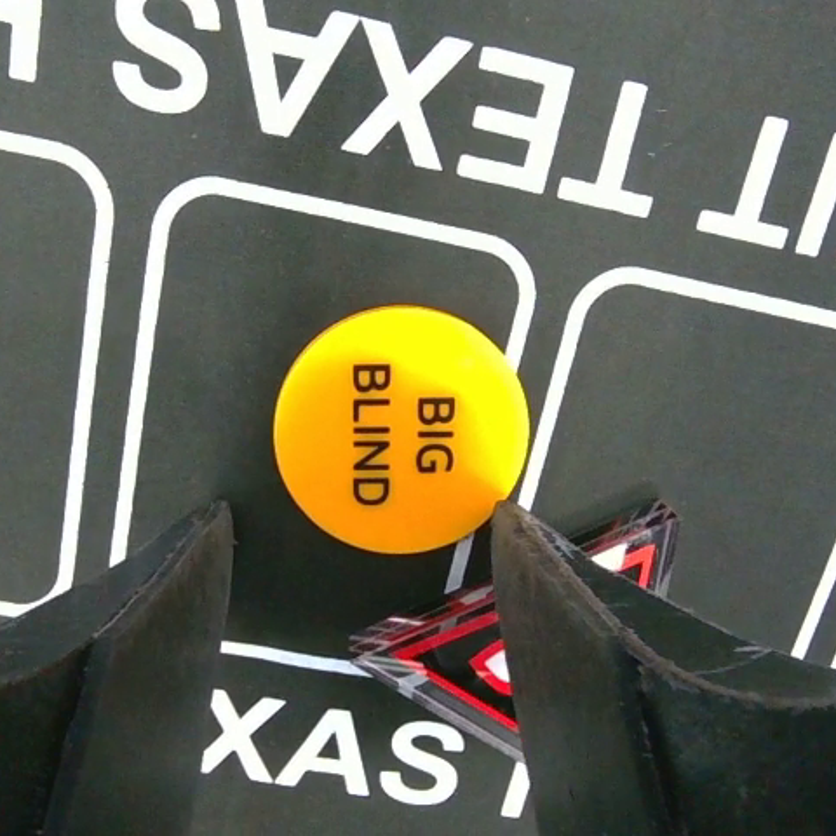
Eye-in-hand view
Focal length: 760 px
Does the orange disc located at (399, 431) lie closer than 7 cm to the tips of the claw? Yep
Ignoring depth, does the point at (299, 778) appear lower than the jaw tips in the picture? Yep.
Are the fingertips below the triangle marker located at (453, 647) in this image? Nope.
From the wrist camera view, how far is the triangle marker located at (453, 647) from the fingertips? The gap is 2.6 cm.
